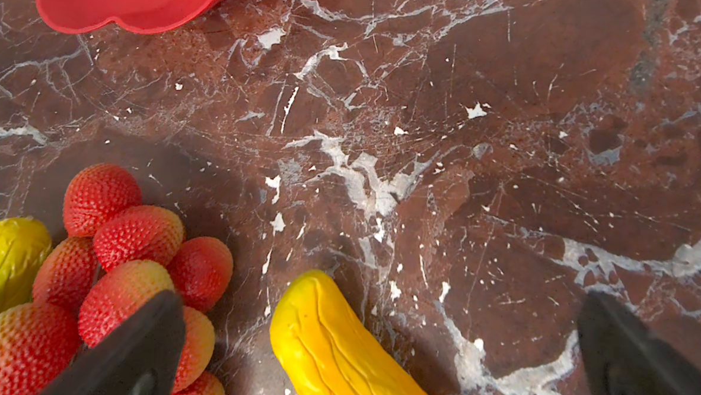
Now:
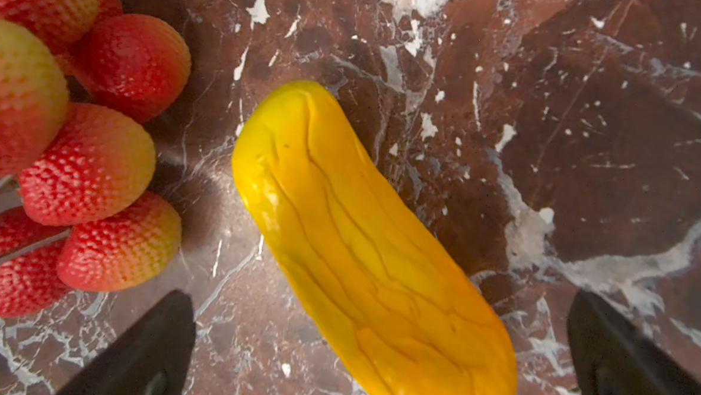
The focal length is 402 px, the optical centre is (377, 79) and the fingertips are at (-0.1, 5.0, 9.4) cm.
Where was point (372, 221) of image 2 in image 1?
[363, 363]
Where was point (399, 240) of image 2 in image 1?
[381, 375]
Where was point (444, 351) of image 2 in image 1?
out of view
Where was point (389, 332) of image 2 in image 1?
out of view
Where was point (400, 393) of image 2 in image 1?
out of view
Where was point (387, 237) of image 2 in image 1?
[373, 373]
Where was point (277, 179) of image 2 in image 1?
[301, 339]
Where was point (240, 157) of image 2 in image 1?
[277, 327]
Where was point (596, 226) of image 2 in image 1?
[510, 347]
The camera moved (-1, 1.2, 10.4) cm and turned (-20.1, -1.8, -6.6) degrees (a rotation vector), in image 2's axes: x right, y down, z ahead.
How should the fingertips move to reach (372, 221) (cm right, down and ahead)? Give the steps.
In image 1: (363, 363)
Lens distortion: small, but non-square pixels can throw off triangulation
Estimated depth: about 12.5 cm
Right of the camera: about -0.1 cm
Down from the camera: about 4.1 cm
From the fingertips = (right, down, depth) - fingertips = (-0.1, 4.1, 12.5) - (-0.1, 5.0, 9.4) = (0.0, -0.9, 3.1) cm
Would closing now pinch that exact spot? no
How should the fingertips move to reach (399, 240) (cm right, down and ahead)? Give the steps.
In image 1: (381, 375)
Lens distortion: small, but non-square pixels can throw off triangulation
Estimated depth: about 12.5 cm
Right of the camera: about 0.7 cm
Down from the camera: about 4.7 cm
From the fingertips = (right, down, depth) - fingertips = (0.7, 4.7, 12.5) - (-0.1, 5.0, 9.4) = (0.8, -0.3, 3.1) cm
Would closing now pinch that exact spot? no
